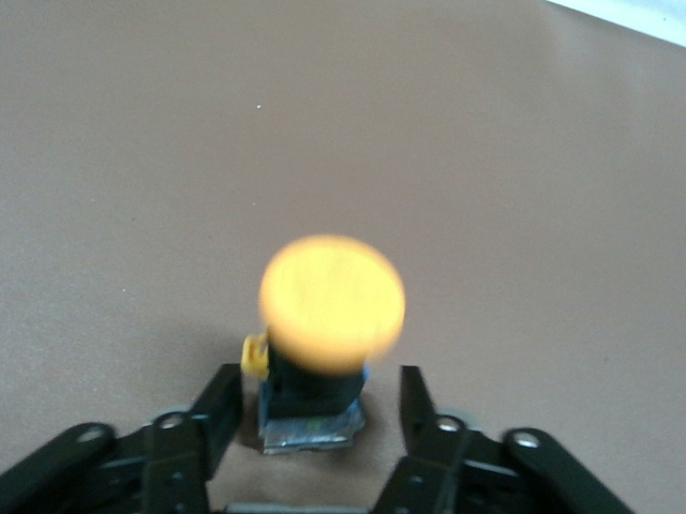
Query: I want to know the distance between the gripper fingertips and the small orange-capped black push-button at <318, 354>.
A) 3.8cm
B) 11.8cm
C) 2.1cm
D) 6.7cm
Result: D) 6.7cm
